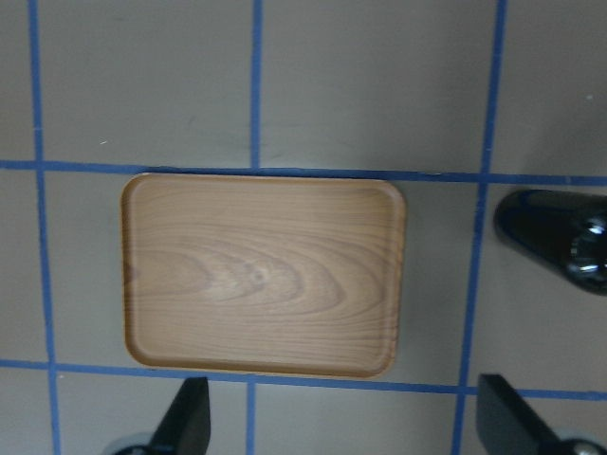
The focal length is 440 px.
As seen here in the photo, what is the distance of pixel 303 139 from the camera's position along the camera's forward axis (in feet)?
1.527

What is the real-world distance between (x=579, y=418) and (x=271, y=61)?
522 mm

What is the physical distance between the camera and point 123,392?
52.5 centimetres

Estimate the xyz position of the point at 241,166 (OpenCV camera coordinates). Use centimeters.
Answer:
(-7.2, -6.5, 47.4)

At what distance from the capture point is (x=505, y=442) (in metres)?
0.127

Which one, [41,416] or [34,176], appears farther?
[41,416]

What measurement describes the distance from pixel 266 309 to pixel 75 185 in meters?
0.255

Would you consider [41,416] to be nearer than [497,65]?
No

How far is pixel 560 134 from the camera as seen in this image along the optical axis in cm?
44.8

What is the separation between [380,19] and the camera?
1.450ft

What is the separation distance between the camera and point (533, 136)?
451 millimetres

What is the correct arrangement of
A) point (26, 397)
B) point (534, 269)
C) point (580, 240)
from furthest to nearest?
point (26, 397)
point (534, 269)
point (580, 240)

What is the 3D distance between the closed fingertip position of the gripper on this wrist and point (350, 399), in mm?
377

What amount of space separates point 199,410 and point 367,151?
0.368 meters

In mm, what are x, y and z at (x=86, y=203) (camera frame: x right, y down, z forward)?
(-247, -26, 491)

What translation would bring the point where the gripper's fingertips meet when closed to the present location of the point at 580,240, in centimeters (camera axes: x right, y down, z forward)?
(18.5, -4.9, 15.5)

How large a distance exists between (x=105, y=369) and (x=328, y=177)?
348 mm

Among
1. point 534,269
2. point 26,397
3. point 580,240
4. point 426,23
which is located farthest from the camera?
point 26,397

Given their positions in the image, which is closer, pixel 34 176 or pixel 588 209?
pixel 588 209

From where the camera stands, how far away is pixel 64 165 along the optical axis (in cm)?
48.6

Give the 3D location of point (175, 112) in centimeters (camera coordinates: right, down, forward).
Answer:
(-14.1, -12.3, 47.0)

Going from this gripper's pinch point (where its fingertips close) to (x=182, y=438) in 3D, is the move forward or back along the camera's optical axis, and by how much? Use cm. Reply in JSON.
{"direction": "back", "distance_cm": 4.3}

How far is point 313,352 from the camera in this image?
0.499m

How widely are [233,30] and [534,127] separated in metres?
0.325

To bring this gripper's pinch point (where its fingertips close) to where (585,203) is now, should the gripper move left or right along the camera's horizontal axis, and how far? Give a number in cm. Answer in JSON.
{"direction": "right", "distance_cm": 20.1}

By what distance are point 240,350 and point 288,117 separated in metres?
0.268

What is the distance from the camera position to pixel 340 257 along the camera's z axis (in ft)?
1.572
